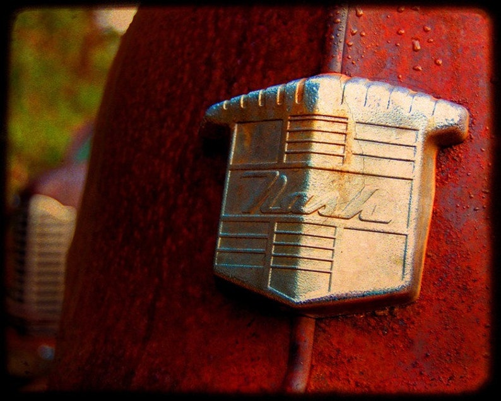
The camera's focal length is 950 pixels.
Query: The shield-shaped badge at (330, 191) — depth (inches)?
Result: Around 13.5 inches.
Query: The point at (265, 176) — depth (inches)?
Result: Around 13.9 inches.
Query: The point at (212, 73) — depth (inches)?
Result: Around 15.9 inches.
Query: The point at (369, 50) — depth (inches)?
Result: Around 14.7 inches.
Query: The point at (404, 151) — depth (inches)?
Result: Around 13.6 inches.
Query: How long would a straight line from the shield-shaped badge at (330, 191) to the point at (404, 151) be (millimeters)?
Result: approx 31 millimeters
